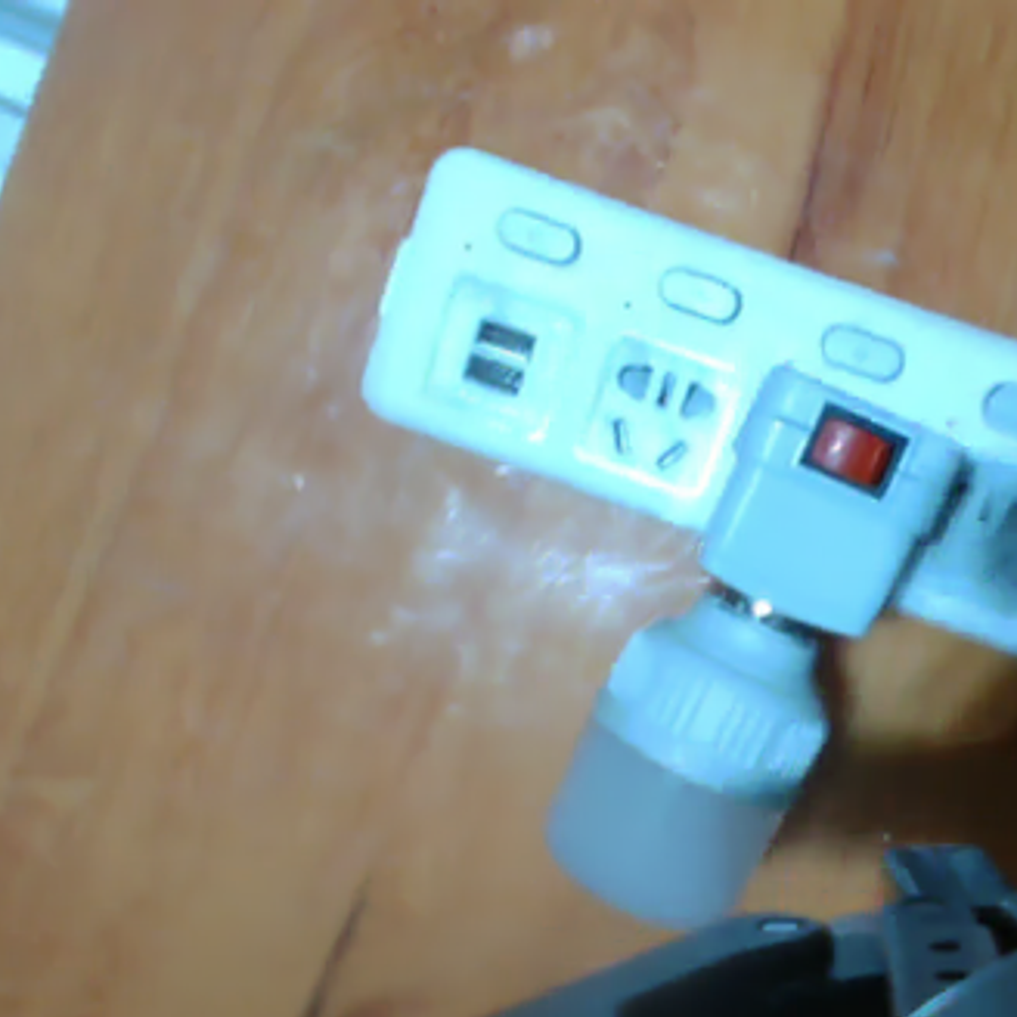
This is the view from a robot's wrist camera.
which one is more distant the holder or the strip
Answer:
the strip
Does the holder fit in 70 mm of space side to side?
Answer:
yes
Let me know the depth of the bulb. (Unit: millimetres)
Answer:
about 284 mm
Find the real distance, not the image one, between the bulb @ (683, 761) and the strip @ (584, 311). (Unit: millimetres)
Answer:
about 120 mm
